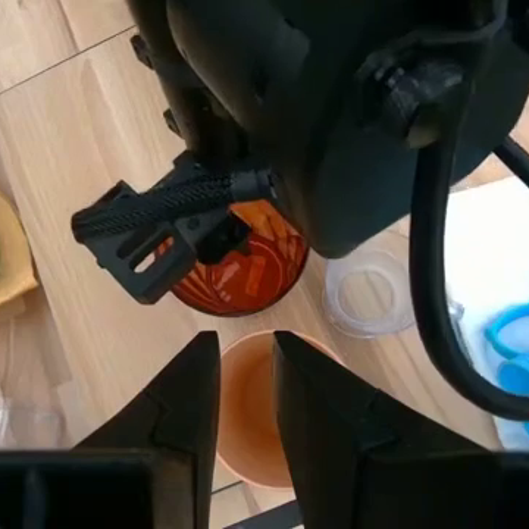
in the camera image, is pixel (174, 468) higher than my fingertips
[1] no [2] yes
1
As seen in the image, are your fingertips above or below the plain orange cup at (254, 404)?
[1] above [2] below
1
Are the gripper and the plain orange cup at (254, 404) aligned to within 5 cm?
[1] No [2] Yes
1
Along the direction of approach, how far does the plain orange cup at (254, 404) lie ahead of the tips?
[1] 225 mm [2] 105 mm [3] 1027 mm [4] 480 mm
2
